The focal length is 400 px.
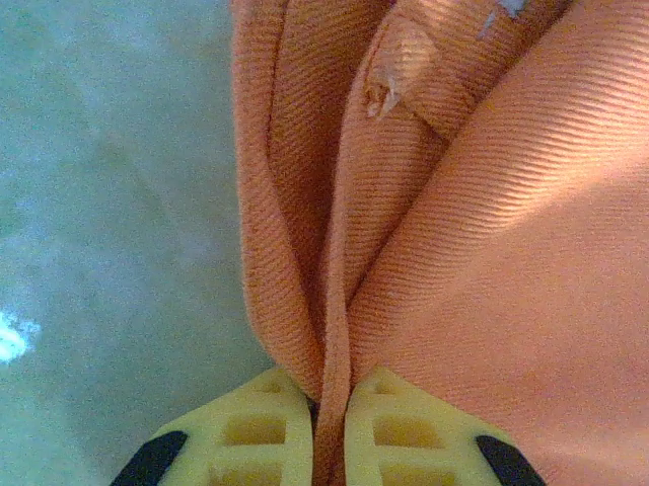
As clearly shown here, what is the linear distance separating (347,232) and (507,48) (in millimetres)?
53

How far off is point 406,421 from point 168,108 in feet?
0.253

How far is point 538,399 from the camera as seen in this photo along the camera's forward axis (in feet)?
0.385

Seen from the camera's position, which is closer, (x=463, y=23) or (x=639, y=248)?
(x=463, y=23)

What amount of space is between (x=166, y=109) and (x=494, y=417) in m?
0.117

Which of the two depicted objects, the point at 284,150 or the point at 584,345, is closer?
the point at 284,150

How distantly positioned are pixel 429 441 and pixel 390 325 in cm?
2.5

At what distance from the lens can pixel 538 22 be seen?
0.277 ft

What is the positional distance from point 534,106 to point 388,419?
0.066 m

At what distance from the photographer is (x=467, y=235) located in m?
0.083

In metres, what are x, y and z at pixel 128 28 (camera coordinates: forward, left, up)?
(0.077, 0.038, 0.042)

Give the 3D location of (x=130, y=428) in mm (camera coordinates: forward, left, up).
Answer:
(93, 46, -44)

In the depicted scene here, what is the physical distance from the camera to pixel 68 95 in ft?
0.248

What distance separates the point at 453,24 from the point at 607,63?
30mm

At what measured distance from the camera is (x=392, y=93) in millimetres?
83

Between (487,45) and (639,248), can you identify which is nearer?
(487,45)

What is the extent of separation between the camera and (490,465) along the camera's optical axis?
5.8 centimetres

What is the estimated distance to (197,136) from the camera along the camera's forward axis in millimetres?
86

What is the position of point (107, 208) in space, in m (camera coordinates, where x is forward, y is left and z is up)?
(0.082, 0.045, 0.007)

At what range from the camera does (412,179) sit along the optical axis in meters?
0.089

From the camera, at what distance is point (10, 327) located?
0.261ft
